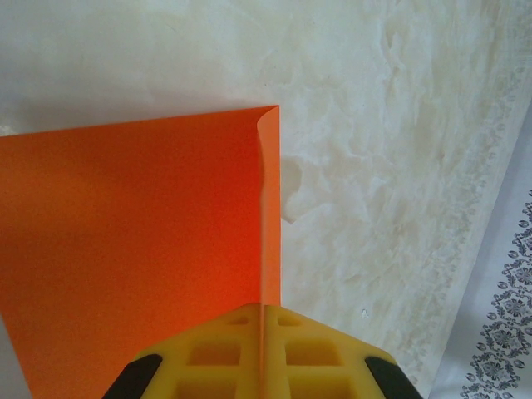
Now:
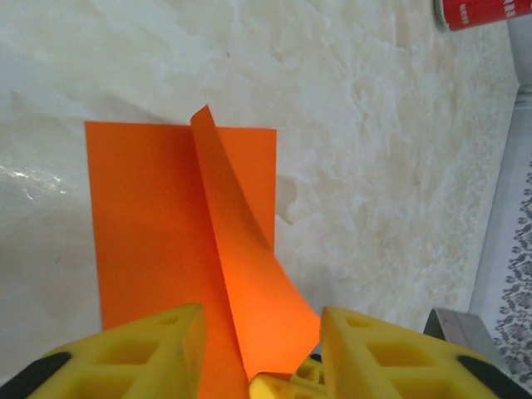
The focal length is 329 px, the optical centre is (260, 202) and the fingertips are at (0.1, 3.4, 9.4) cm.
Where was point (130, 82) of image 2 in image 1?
out of view
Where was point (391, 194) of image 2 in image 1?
[412, 171]
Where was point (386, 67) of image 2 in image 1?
[427, 3]
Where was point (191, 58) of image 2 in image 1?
out of view
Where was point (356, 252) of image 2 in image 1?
[367, 244]
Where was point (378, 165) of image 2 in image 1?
[402, 137]
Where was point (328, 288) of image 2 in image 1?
[332, 292]
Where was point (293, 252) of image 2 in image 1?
[293, 257]
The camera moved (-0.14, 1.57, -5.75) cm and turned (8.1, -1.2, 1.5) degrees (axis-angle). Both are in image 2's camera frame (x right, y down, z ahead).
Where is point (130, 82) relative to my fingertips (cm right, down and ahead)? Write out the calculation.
Match in image 1: out of view, so can't triangulate
Estimated depth ≈ 12.5 cm
Right of the camera = (x − centre x) × depth / focal length = (130 − 260) × 12.5 / 329 = -4.9 cm
Down from the camera = (y − centre y) × depth / focal length = (82 − 202) × 12.5 / 329 = -4.6 cm
Offset = (right, down, depth) − fingertips = (-4.9, -4.6, 12.5) − (0.1, 3.4, 9.4) = (-5.0, -8.0, 3.1) cm
Between the fingers? no
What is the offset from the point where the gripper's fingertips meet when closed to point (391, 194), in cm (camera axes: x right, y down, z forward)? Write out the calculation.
Match in image 1: (412, 171)
Lens distortion: small
Without the rotation = (412, 171) rotated by (-8.1, 1.2, -1.5) degrees = (420, 213)
Parallax in x = 420 − 391 = 29 px
Pixels from centre = 420 − 260 = 160 px
Depth = (focal length × move right − pixels from centre × move ahead) / parallax = (329 × (-0.14) − 160 × (-5.75)) / 29 = (-46.06 − (-920)) / 29 = 873.94 / 29 = 30.1 cm
Right of the camera = (x − centre x) × depth / focal length = (391 − 260) × 30.1 / 329 = 12.0 cm
Down from the camera = (y − centre y) × depth / focal length = (194 − 202) × 30.1 / 329 = -0.7 cm
Offset = (right, down, depth) − fingertips = (12.0, -0.7, 30.1) − (0.1, 3.4, 9.4) = (11.9, -4.1, 20.7) cm
Between the fingers? no
